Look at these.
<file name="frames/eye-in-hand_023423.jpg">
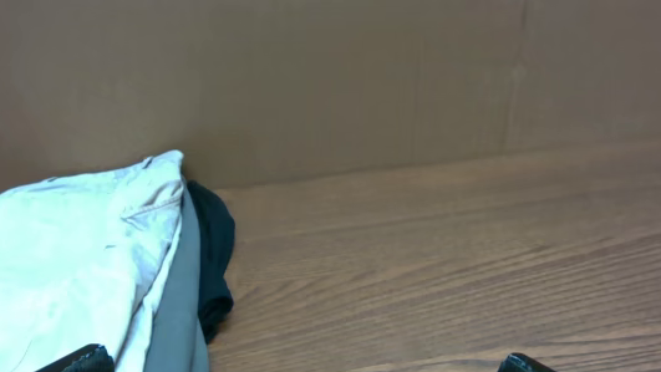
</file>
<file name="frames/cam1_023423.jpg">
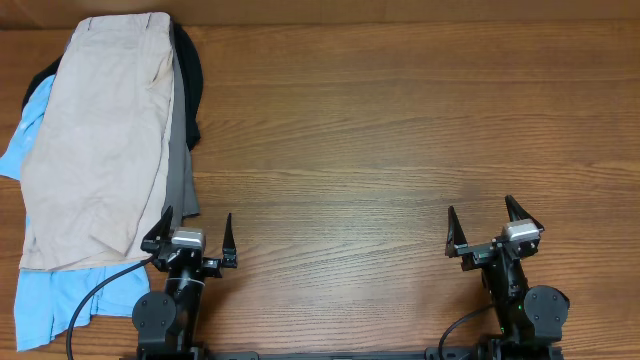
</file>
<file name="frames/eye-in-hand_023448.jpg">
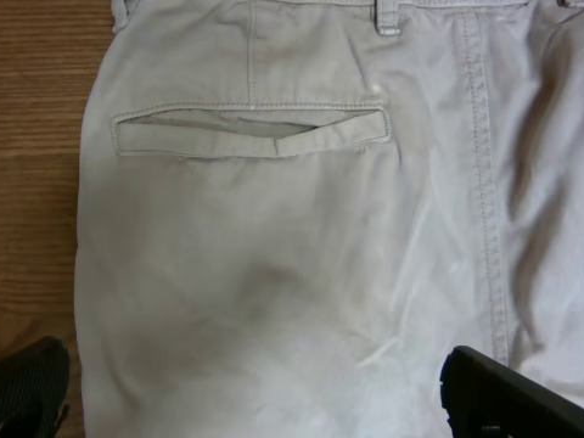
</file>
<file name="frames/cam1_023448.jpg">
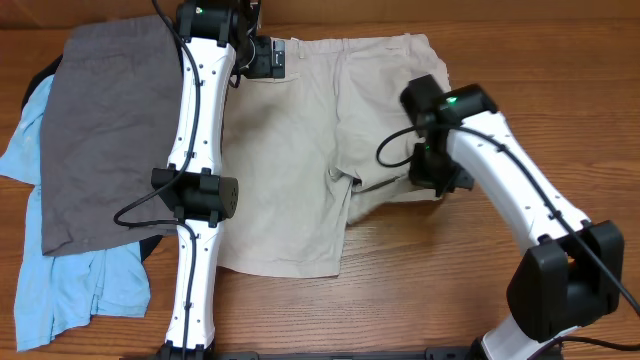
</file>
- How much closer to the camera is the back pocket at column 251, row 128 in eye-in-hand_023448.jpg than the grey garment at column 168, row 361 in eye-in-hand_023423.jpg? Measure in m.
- 0.056 m.
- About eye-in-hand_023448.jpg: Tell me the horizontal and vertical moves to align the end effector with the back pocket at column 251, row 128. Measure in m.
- 0.004 m to the left / 0.021 m up.
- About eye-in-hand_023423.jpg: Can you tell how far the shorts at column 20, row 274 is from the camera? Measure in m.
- 0.360 m.
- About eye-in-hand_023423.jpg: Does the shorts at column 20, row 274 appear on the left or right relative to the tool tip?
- Left.
